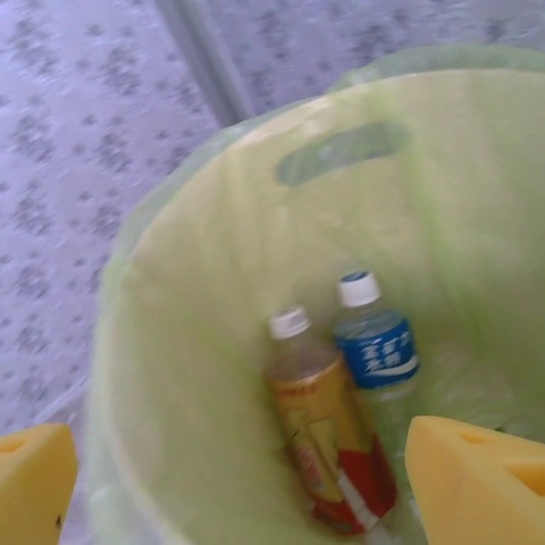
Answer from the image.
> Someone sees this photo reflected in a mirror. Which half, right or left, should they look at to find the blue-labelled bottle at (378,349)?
left
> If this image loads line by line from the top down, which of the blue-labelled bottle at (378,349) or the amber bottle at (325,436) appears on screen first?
the blue-labelled bottle
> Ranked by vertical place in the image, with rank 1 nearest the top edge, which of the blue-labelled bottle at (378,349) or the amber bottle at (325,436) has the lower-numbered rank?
the blue-labelled bottle
